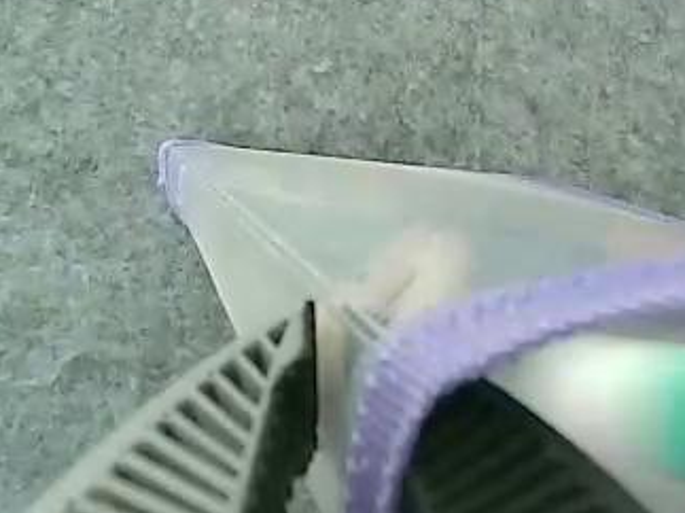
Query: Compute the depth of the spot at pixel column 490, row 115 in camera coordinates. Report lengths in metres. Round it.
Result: 0.29 m
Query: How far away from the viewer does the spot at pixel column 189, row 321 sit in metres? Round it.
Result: 0.25 m
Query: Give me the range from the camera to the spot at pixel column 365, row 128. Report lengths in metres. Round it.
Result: 0.28 m
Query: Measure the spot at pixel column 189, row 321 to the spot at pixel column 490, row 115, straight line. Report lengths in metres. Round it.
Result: 0.11 m
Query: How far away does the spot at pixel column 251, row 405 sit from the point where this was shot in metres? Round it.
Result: 0.12 m
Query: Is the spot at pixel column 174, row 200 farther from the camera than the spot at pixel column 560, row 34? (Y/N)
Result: N
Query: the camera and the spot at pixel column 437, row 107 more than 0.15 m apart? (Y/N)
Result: Y
